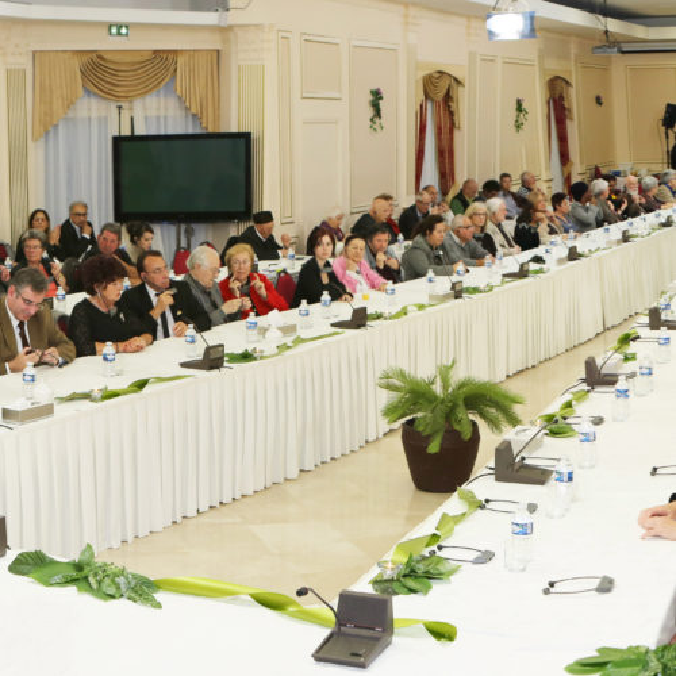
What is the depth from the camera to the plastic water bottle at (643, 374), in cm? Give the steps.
Edge pixels: (644, 353), (644, 395)
True size parallel to the image plane ≈ 18.1 cm
Size in pixels = 395 - 353 = 42 px
Focal length ≈ 1220 px
Distance from the camera = focal length * true size / size in pixels = 1220 * 18.1 / 42 = 525.8 cm
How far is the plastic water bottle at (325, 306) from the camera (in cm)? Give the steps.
Edge pixels: (325, 290), (325, 319)
True size parallel to the image plane ≈ 16.8 cm
Size in pixels = 319 - 290 = 29 px
Distance from the camera = focal length * true size / size in pixels = 1220 * 16.8 / 29 = 706.8 cm
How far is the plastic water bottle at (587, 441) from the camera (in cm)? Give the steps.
Edge pixels: (587, 420), (587, 468)
True size parallel to the image plane ≈ 16.3 cm
Size in pixels = 468 - 420 = 48 px
Distance from the camera = focal length * true size / size in pixels = 1220 * 16.3 / 48 = 414.3 cm
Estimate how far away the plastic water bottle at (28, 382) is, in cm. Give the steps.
Edge pixels: (29, 363), (30, 401)
True size parallel to the image plane ≈ 14.8 cm
Size in pixels = sqrt((30 - 29)^2 + (401 - 363)^2) = 38 px
Distance from the camera = focal length * true size / size in pixels = 1220 * 14.8 / 38 = 475.2 cm
